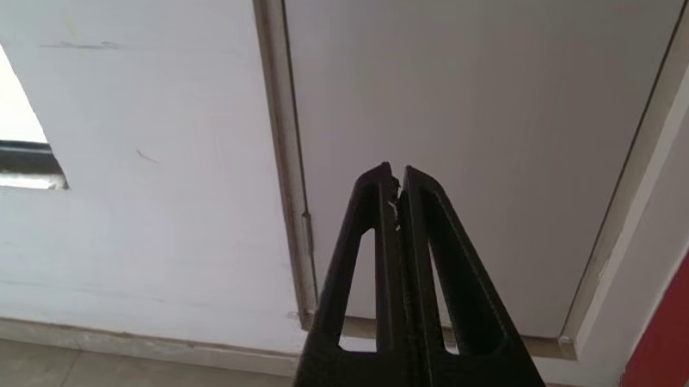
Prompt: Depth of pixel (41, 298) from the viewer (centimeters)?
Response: 122.6 centimeters

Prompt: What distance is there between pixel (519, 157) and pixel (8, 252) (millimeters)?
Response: 1004 millimeters

